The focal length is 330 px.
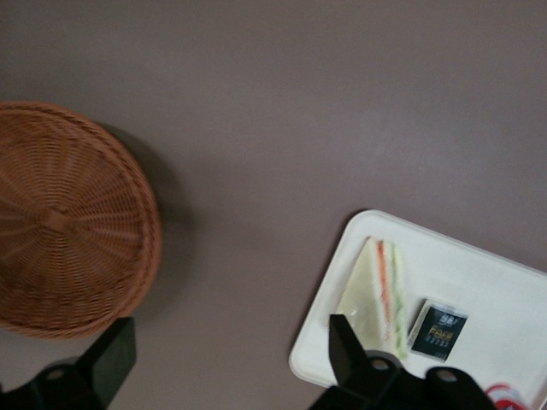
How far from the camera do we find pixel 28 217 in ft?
1.416

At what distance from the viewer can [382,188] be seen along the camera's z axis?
42.9 cm

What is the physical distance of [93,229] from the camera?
0.434 meters

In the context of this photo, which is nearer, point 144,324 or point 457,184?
point 457,184

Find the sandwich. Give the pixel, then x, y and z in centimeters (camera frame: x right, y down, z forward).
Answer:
[377,285], at (13.9, 10.5, 45.4)

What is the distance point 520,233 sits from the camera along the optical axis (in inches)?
17.27

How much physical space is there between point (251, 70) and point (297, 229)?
8.18 inches

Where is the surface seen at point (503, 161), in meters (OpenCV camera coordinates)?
(0.291, -0.062, 0.420)

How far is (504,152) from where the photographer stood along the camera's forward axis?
0.418 metres

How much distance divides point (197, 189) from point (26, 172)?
0.709ft

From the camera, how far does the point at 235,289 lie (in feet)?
1.510

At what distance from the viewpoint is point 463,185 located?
0.427m

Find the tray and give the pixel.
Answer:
(497, 272)

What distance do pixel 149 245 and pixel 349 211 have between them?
0.828 feet

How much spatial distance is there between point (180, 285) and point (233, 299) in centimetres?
7.6

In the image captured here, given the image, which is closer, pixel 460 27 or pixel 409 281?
pixel 460 27

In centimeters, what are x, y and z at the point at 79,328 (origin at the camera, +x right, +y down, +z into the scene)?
(-24.8, 15.0, 41.5)

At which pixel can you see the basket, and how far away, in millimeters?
(61, 213), 430 millimeters

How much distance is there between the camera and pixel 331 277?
0.453 m

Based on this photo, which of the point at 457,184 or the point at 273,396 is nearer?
the point at 457,184
